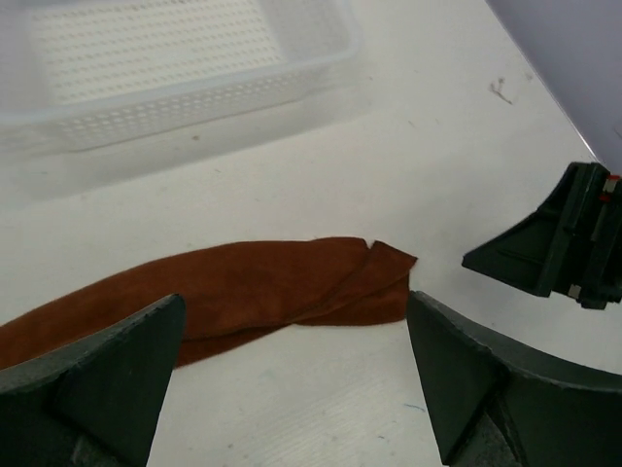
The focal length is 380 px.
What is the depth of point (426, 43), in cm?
55.7
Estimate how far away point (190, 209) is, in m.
0.39
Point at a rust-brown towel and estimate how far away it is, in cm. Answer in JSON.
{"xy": [247, 289], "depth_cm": 36.1}
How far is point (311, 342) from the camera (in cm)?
37.4
